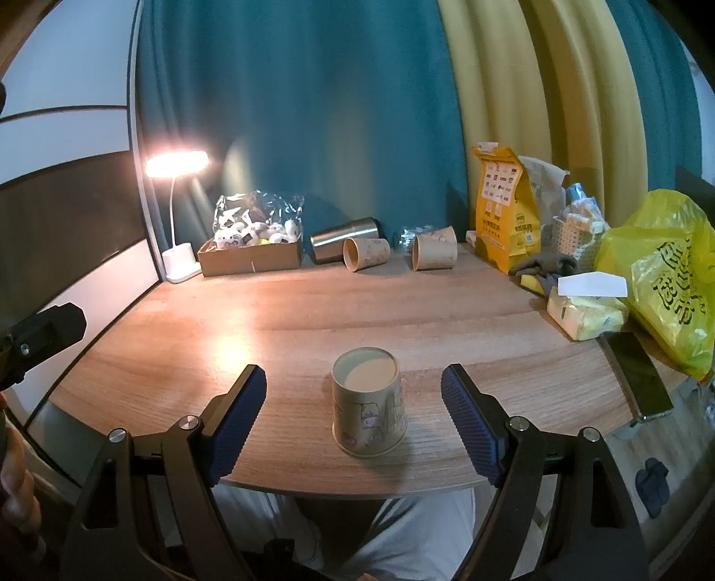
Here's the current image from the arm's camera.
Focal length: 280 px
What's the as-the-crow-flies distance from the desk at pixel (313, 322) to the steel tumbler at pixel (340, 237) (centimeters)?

25.6

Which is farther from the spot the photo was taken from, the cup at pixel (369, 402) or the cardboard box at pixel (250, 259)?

cardboard box

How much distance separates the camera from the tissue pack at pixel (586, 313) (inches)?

11.1

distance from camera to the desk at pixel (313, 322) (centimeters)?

41.9

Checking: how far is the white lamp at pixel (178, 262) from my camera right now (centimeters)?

61.3

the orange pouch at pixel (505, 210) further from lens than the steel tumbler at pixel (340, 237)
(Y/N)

N

